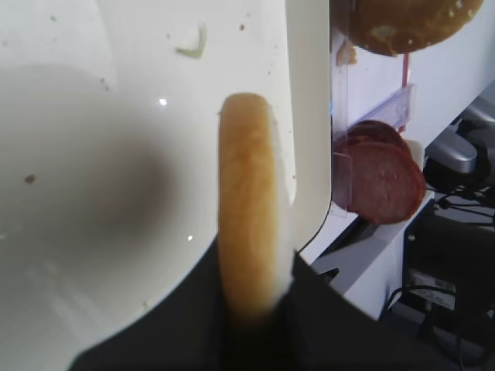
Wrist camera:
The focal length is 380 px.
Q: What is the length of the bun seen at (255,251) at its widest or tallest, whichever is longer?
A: around 52 millimetres
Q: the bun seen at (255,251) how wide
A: Approximately 15 millimetres.
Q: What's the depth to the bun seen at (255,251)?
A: Roughly 76 millimetres from the viewpoint.
